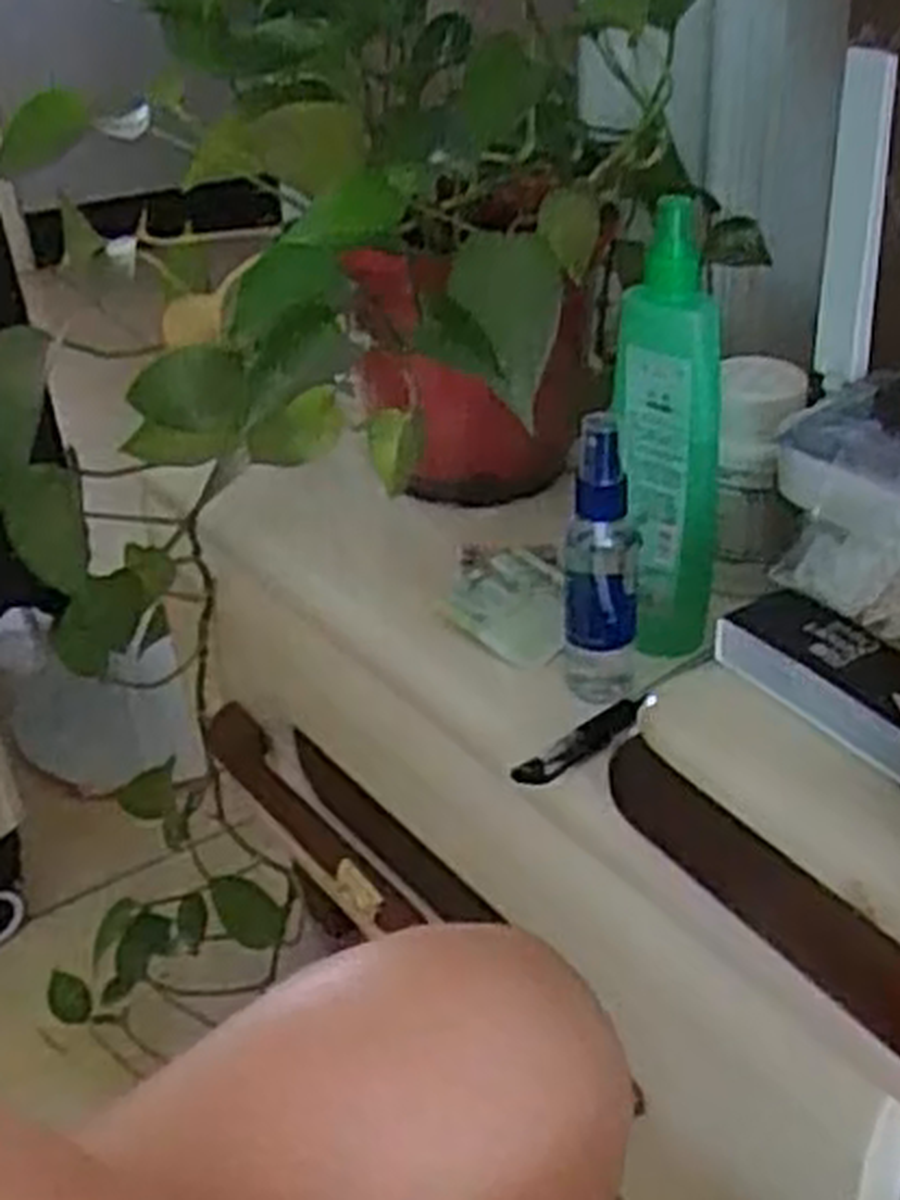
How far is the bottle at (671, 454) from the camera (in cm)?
58.5
